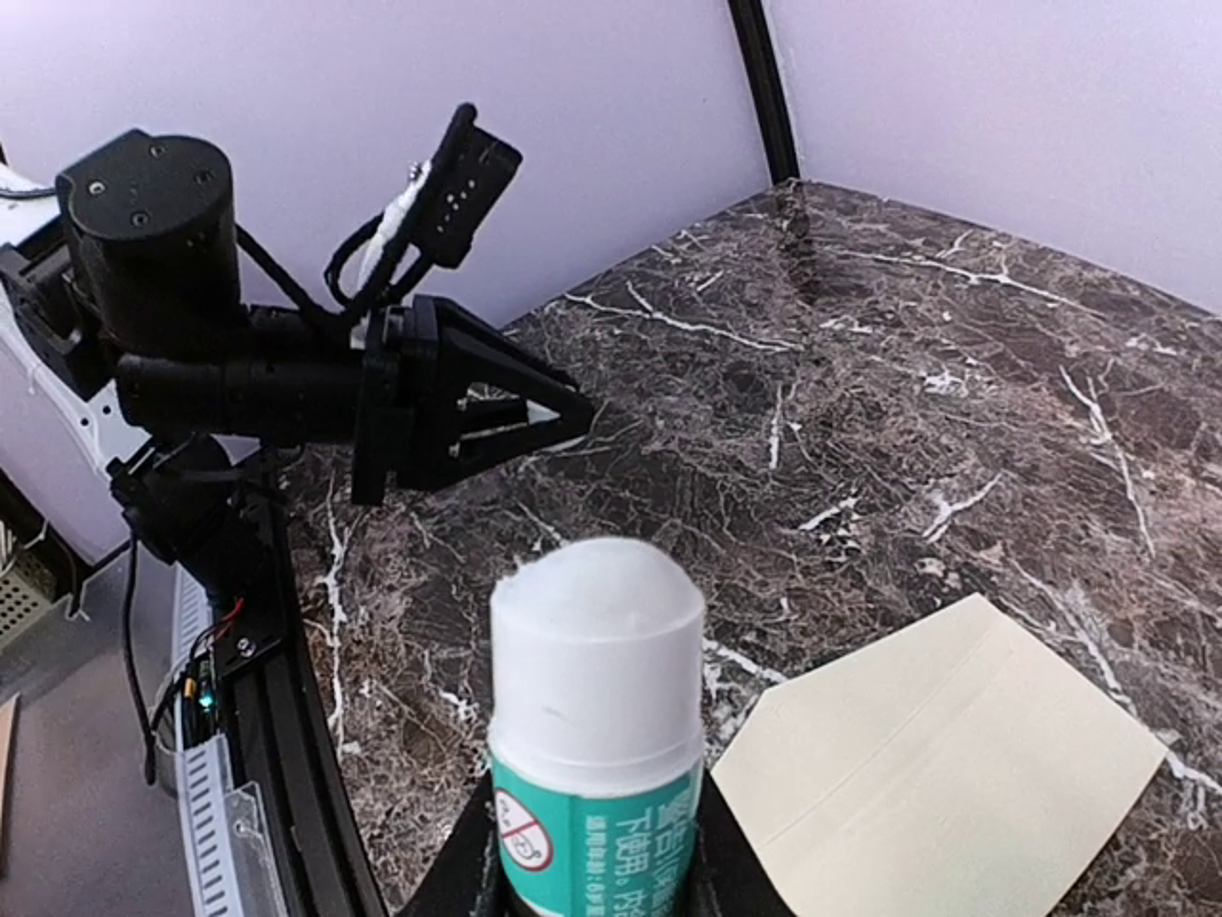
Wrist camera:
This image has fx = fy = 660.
point-to-point distance the glue stick at (596, 734)–the white domed cap at (596, 621):
1.1 cm
the white domed cap at (596, 621) grasp width:
2.1 cm
the glue stick at (596, 734) depth value:
5.8 cm
